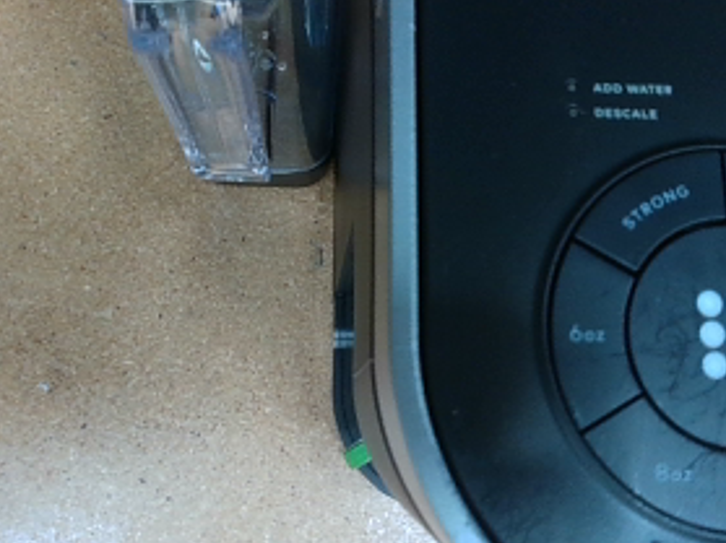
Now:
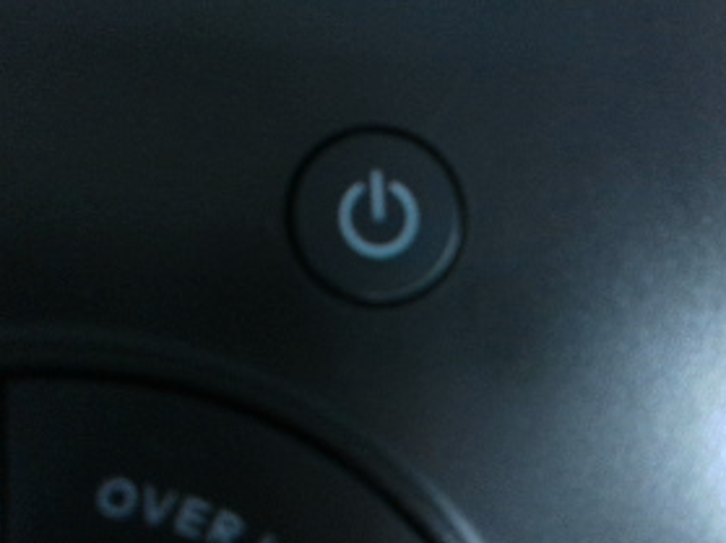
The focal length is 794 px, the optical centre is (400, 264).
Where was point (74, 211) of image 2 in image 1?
out of view
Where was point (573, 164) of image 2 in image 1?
out of view
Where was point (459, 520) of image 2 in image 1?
out of view
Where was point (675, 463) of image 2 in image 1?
out of view
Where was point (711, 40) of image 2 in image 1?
out of view
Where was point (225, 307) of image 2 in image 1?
out of view
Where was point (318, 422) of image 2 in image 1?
out of view
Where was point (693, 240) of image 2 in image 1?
out of view
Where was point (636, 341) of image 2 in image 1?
out of view
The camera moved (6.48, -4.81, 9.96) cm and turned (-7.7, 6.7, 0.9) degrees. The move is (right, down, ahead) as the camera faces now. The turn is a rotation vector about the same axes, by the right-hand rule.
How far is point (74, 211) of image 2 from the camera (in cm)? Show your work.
Same point in image 1: out of view, so can't triangulate
Depth by eye ≈ 5.0 cm
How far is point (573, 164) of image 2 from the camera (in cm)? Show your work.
Same point in image 1: out of view, so can't triangulate
Depth by eye ≈ 5.8 cm
